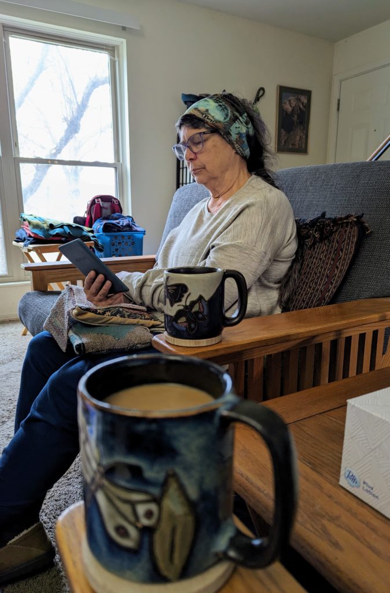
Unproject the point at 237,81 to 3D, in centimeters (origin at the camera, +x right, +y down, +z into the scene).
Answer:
(37, -188, 355)

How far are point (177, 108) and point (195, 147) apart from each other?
244cm

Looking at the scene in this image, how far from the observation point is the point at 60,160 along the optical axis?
312cm

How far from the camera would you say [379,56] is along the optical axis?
11.8 feet

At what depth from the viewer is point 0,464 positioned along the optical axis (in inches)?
32.2

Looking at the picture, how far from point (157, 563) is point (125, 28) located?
3.53 metres

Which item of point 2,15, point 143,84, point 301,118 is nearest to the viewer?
point 2,15

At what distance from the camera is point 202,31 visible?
330 cm

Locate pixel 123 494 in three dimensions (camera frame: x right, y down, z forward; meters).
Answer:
(-0.04, 0.12, 0.25)

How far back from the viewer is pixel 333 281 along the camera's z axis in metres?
1.05

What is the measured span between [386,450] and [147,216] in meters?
3.11

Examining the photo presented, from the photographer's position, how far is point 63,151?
3131 mm

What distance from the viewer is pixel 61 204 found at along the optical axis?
3.20 m

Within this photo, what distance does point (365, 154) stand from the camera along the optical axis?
12.6 feet

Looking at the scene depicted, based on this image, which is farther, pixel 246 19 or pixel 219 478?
pixel 246 19

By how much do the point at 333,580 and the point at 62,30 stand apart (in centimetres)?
349

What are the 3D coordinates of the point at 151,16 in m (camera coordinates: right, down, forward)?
(-0.33, -2.13, 3.08)

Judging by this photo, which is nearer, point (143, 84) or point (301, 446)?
point (301, 446)

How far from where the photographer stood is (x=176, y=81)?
326 cm

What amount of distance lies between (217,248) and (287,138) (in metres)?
3.37

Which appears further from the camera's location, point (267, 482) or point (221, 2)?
point (221, 2)

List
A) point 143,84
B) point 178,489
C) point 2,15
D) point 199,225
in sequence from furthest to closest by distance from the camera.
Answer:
point 143,84, point 2,15, point 199,225, point 178,489

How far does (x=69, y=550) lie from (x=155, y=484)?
142mm
